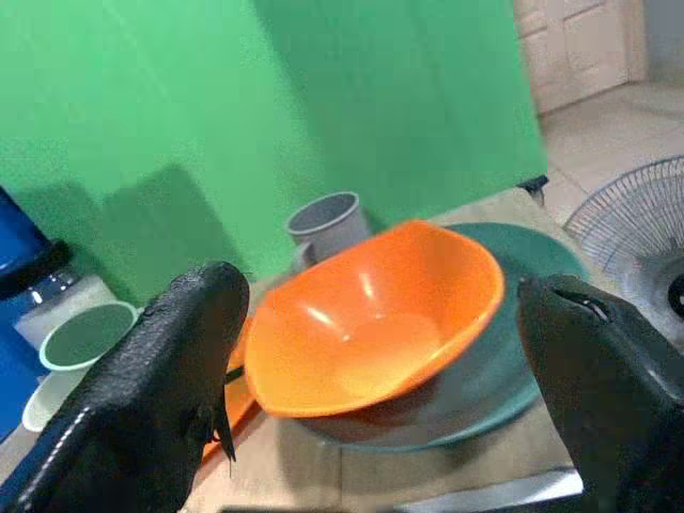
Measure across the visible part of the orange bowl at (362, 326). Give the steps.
Real size ≈ 18.1 cm
Endpoints: (248, 383), (496, 262)
Size in pixels = sqrt((496 - 248)^2 + (383 - 262)^2) = 276 px
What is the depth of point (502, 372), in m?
0.266
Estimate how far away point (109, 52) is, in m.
0.444
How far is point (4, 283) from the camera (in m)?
0.476
